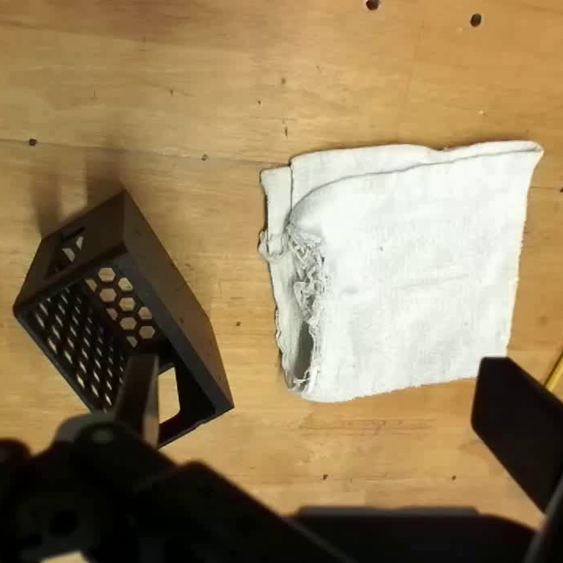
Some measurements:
The camera is separated from the white towel by 49.2 centimeters.
The width of the white towel is 21.7 centimeters.
